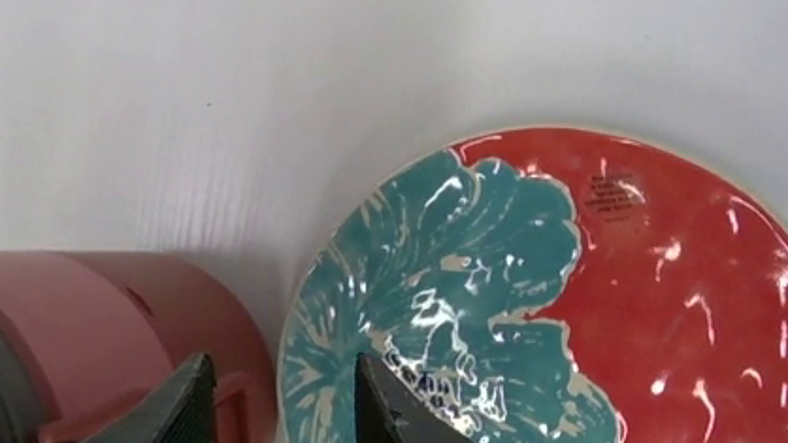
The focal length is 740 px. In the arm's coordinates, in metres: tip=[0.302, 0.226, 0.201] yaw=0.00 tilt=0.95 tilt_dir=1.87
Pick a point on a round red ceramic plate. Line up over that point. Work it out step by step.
Round red ceramic plate: at (698, 313)
Spot straight below the gripper: (440, 318)
Offset right in the picture: about 0.098 m
Offset up in the picture: about 0.004 m
Picture right, in the arm's axes = (cos(yaw), sin(yaw)) = (cos(0.00), sin(0.00)) = (1.000, 0.000)
Picture up, in the arm's axes = (-sin(yaw), cos(yaw)) = (0.000, 1.000)
Move = offset right * picture right + offset up * picture up = 0.098 * (1.000, 0.000) + 0.004 * (0.000, 1.000) = (0.098, 0.004) m
Target = tip + move = (0.302, 0.226) + (0.098, 0.004) = (0.400, 0.230) m
Distance to move = sqrt(0.098^2 + 0.004^2) = 0.098 m
Lined up already (within 0.02 m)? 0.098 >= 0.02, so no
